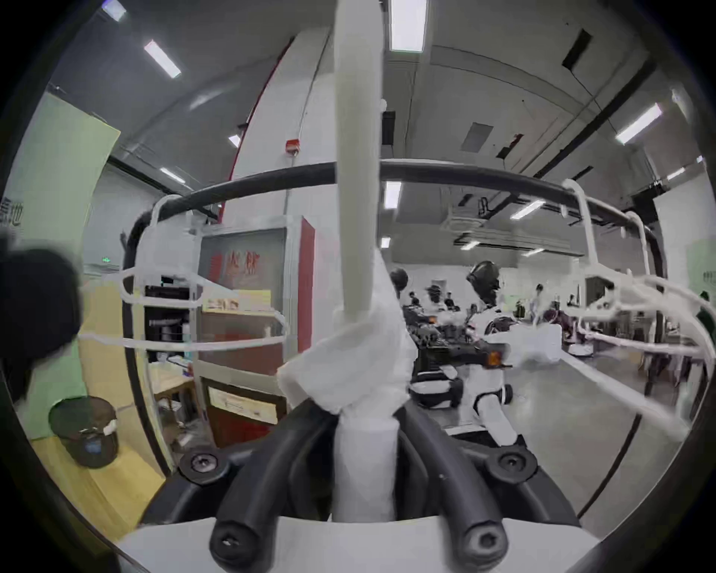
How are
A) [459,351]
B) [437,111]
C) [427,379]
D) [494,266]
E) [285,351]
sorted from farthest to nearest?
[437,111]
[427,379]
[494,266]
[285,351]
[459,351]

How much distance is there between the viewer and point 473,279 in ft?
3.755

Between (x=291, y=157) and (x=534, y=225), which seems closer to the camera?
(x=291, y=157)

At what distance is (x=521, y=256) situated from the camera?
5.518 metres

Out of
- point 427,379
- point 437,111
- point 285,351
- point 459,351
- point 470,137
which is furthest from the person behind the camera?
point 470,137

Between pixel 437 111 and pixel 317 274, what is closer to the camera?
pixel 317 274

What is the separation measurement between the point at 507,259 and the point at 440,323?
585.6 centimetres

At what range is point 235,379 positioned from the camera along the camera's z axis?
909mm

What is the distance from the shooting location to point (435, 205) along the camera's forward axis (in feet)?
18.491

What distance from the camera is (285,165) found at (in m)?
1.220

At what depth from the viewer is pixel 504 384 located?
1.010 meters

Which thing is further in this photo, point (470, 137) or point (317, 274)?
point (470, 137)

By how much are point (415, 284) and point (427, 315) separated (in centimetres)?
483.8

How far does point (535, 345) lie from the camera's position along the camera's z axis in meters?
0.509

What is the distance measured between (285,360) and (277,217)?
68.0cm

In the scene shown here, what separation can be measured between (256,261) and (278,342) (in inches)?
15.72

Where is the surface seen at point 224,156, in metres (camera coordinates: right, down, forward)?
(-3.604, -3.493, 4.247)

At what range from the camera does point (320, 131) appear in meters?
1.224

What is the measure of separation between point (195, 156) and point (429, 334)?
21.172 feet

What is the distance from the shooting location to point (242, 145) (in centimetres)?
128.5

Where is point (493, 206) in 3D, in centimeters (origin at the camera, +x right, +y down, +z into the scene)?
(352.5, -209.4, 455.1)

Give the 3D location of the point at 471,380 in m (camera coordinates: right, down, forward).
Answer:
(0.685, 0.566, 1.077)

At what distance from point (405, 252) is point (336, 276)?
5741mm
